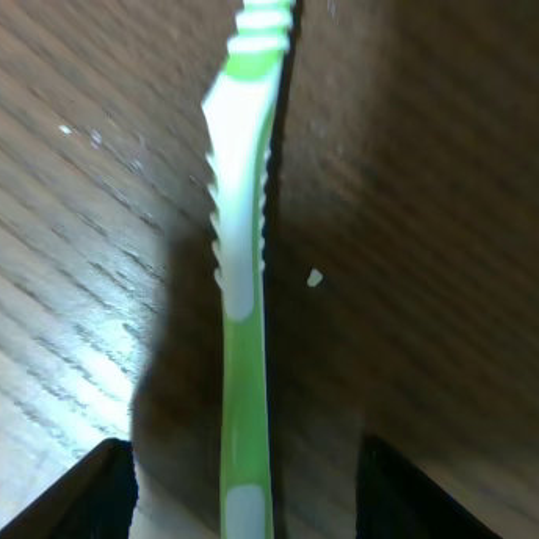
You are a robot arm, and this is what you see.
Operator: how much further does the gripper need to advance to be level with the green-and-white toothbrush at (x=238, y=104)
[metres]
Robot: Something like 0.015 metres.
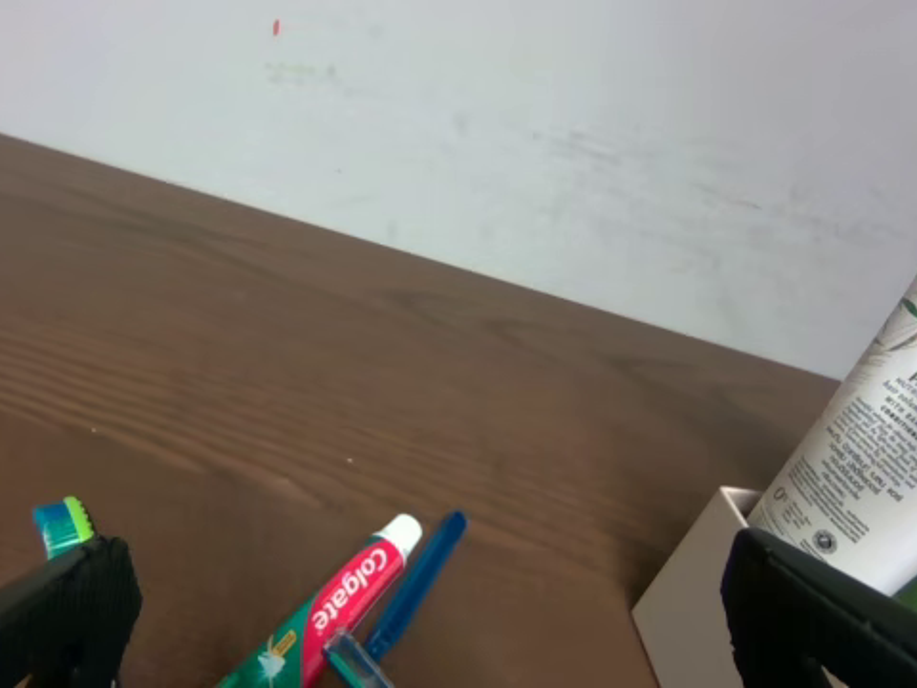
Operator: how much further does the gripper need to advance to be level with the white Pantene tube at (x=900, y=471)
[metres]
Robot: Something like 0.094 metres.
